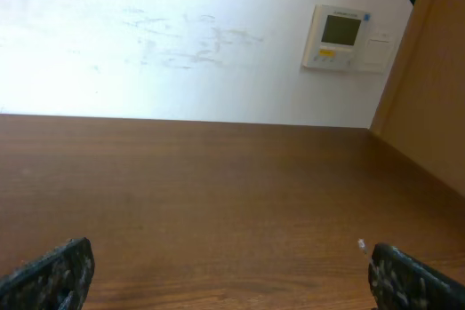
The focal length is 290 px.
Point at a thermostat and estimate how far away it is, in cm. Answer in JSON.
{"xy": [340, 36], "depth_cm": 62.1}
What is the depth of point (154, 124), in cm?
59.0
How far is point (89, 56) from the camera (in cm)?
52.3
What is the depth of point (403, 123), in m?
0.672
